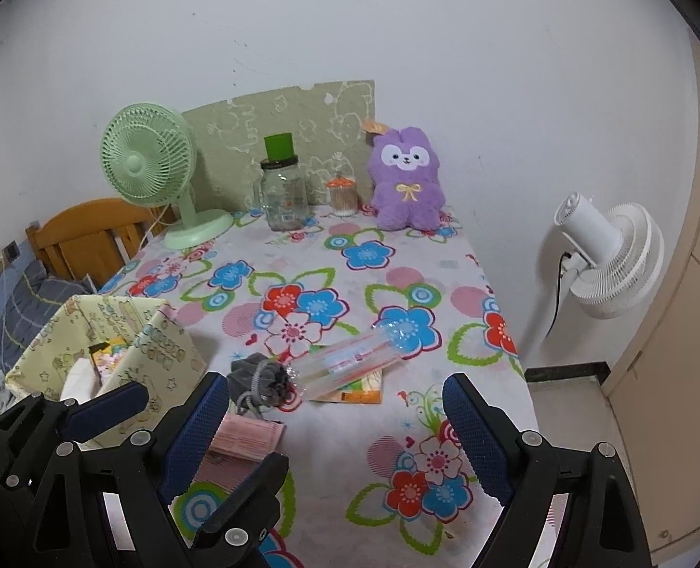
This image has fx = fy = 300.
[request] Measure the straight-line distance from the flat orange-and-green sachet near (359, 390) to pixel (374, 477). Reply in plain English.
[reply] Somewhere around 7.7 centimetres.
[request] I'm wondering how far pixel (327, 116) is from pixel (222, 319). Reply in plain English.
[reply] Close to 46.3 centimetres.
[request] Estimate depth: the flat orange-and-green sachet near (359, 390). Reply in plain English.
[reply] It's roughly 24.3 centimetres from the lens.
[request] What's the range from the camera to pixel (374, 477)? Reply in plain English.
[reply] It's 19.5 centimetres away.
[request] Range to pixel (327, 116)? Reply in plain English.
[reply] About 55.7 centimetres.
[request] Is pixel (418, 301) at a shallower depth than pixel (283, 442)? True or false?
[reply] False.
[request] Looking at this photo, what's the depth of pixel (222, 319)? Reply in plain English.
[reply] 35.9 centimetres.
